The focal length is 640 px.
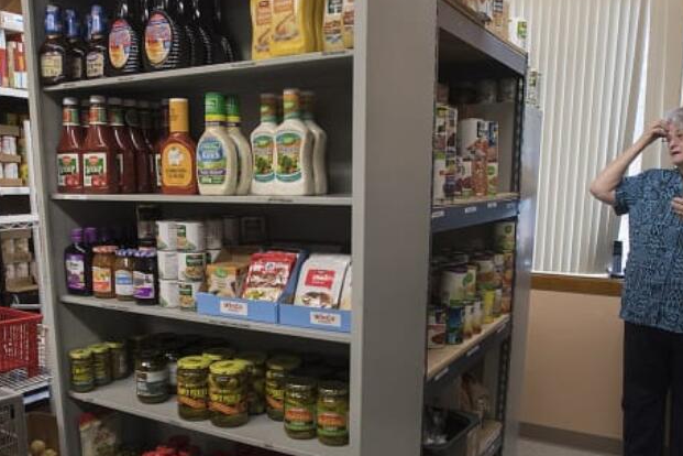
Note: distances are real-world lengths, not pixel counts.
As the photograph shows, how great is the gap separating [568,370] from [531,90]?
181cm

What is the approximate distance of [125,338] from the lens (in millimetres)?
2094

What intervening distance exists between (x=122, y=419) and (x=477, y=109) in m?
1.71

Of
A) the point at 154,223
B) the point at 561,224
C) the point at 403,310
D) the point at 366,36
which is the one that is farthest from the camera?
the point at 561,224

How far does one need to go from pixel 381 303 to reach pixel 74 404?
111cm

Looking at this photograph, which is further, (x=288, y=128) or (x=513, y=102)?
(x=513, y=102)

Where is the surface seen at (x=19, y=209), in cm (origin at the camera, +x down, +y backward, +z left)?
(-11, -394, 202)

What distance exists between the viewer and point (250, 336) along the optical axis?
203cm

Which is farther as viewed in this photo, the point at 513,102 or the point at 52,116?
the point at 513,102

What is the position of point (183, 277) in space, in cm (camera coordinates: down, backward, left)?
(14, -171, 43)

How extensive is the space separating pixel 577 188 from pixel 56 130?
9.44 ft

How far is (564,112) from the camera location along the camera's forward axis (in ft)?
12.5

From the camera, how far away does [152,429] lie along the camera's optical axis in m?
2.18

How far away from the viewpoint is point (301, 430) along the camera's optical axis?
1.56 metres

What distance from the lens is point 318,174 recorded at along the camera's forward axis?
62.2 inches

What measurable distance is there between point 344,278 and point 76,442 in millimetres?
1095

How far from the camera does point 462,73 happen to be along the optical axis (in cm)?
254

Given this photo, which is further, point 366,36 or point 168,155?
point 168,155

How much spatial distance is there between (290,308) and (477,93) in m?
1.32

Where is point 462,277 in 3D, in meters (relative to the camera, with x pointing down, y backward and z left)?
(0.16, -2.06, -0.38)

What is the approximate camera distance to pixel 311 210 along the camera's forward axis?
1.99m

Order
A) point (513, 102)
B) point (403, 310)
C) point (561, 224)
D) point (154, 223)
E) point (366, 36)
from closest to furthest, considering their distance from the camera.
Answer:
point (366, 36), point (403, 310), point (154, 223), point (513, 102), point (561, 224)

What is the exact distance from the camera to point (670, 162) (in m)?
3.50
